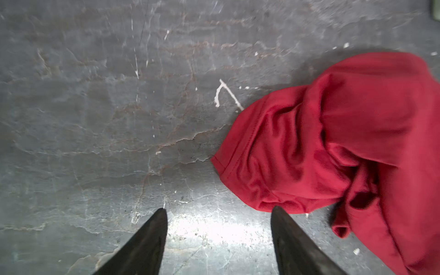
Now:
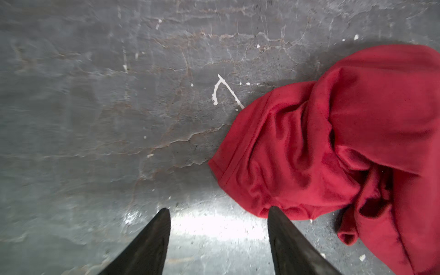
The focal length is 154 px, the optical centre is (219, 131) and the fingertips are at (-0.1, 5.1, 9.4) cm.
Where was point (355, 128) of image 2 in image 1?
[343, 127]
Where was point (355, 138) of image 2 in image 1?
[343, 136]
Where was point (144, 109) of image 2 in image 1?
[153, 111]
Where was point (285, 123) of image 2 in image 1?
[281, 123]
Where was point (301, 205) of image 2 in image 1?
[296, 199]
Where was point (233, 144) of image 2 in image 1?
[234, 143]
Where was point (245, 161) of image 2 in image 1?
[245, 158]
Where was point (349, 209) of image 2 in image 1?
[341, 204]
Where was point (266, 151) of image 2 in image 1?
[263, 148]
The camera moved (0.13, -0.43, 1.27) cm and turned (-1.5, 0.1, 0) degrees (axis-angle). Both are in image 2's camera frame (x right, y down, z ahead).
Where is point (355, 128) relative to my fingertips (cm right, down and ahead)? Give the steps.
Same point in image 1: (343, 127)
Lens distortion: small
Corrected for the turn = (343, 127) rotated by (1.5, -0.1, 0) degrees = (343, 123)
Shift in x = 343 - 355 = -12 px
Pixels from centre = 343 - 219 = 124 px
Depth = (focal length × move right - pixels from centre × move ahead) / shift = (154 × 0.13 - 124 × 1.27) / (-12) = (20.02 - 157.48) / (-12) = -137.46 / (-12) = 11.5 cm
Right of the camera = (x - centre x) × depth / focal length = (355 - 219) × 11.5 / 154 = 10.2 cm
Down from the camera = (y - centre y) × depth / focal length = (128 - 131) × 11.5 / 154 = -0.2 cm
Offset = (right, down, depth) - fingertips = (10.2, -0.2, 11.5) - (-0.1, 5.1, 9.4) = (10.3, -5.3, 2.1) cm
Between the fingers? no
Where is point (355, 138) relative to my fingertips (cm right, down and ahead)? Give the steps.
Same point in image 1: (343, 136)
Lens distortion: small
Corrected for the turn = (343, 136) rotated by (1.5, -0.1, 0) degrees = (342, 132)
Shift in x = 342 - 355 = -13 px
Pixels from centre = 342 - 219 = 123 px
Depth = (focal length × move right - pixels from centre × move ahead) / shift = (154 × 0.13 - 123 × 1.27) / (-13) = (20.02 - 156.21) / (-13) = -136.19 / (-13) = 10.5 cm
Right of the camera = (x - centre x) × depth / focal length = (355 - 219) × 10.5 / 154 = 9.3 cm
Down from the camera = (y - centre y) × depth / focal length = (138 - 131) × 10.5 / 154 = 0.5 cm
Offset = (right, down, depth) - fingertips = (9.3, 0.5, 10.5) - (-0.1, 5.1, 9.4) = (9.4, -4.6, 1.1) cm
Between the fingers? no
